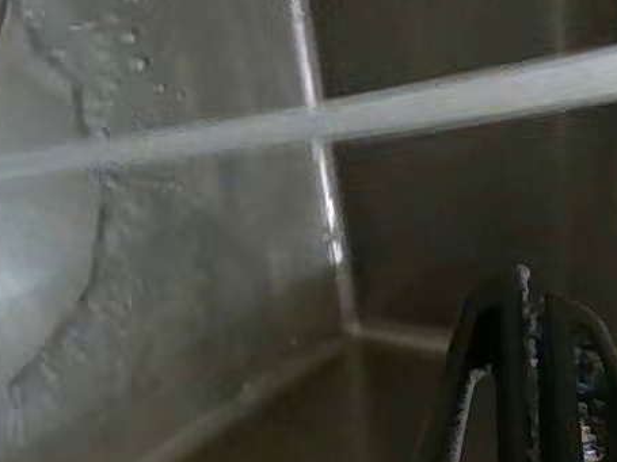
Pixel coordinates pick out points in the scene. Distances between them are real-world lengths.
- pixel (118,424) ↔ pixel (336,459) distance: 11.9 cm
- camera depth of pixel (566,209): 48.5 cm
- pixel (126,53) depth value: 49.4 cm
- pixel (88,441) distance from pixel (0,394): 5.6 cm
